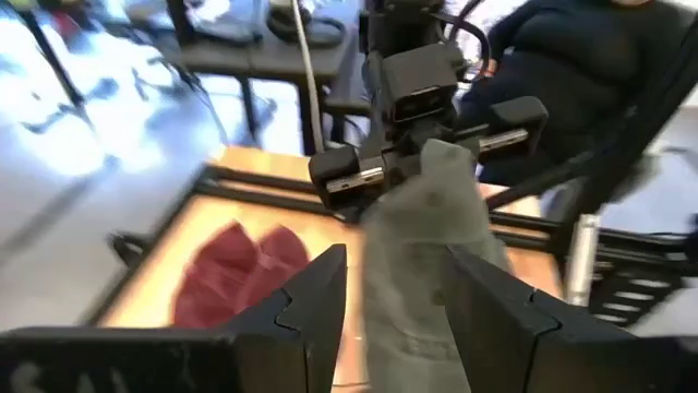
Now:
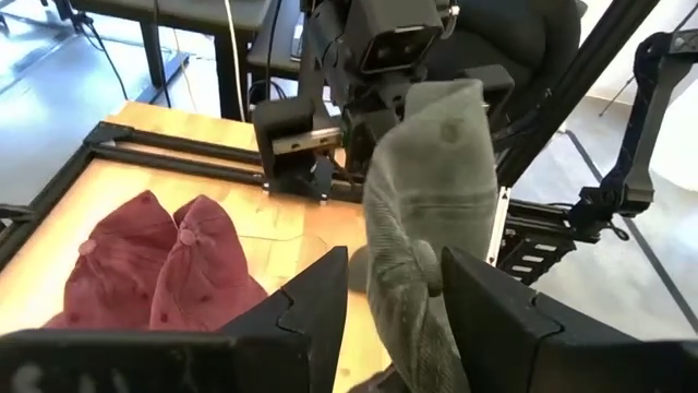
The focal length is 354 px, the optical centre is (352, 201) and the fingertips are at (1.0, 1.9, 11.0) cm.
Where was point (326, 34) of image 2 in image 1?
[373, 83]
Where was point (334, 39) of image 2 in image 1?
[377, 89]
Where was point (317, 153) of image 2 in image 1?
[368, 188]
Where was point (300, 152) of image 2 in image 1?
[350, 189]
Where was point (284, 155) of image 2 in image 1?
[336, 193]
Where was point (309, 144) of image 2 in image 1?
[356, 183]
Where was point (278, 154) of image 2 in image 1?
[331, 192]
